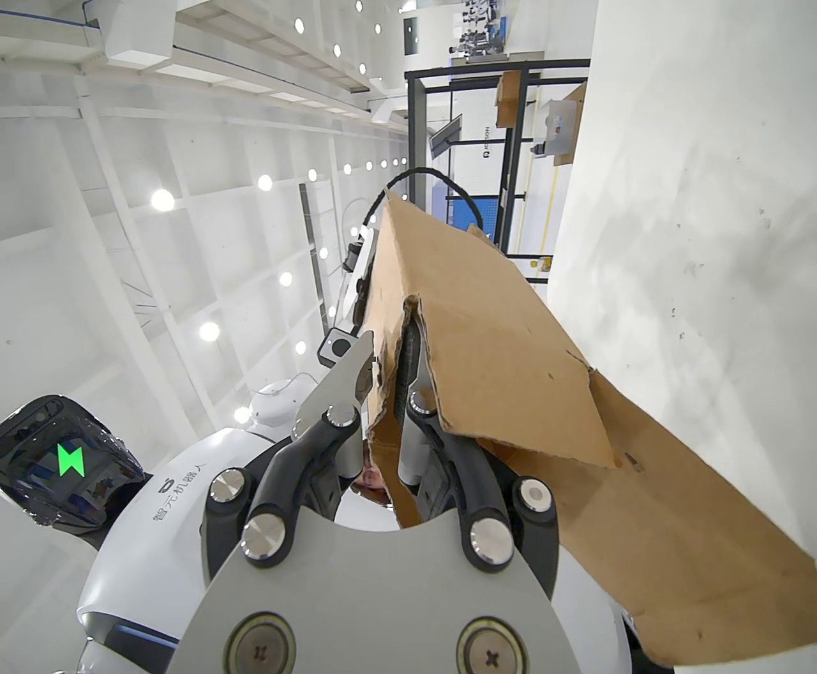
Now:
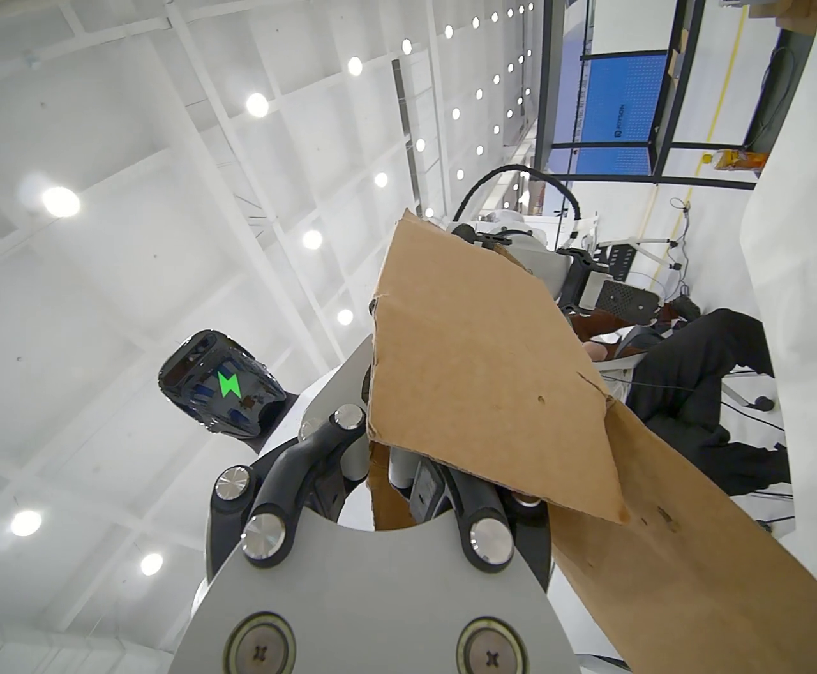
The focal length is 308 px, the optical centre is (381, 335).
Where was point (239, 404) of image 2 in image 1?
[85, 490]
